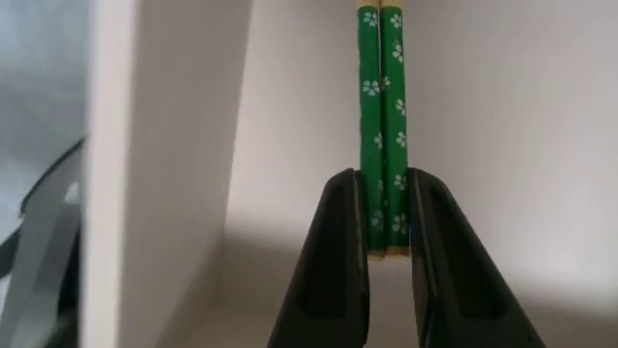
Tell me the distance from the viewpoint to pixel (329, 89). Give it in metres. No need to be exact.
0.32 metres
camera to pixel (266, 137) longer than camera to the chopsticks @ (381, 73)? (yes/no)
yes
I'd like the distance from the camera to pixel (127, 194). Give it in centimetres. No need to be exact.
22 centimetres
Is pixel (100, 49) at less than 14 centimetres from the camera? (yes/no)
no
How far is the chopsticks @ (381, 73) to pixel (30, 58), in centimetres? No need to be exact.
83 centimetres
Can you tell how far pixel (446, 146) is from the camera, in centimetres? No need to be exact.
31 centimetres
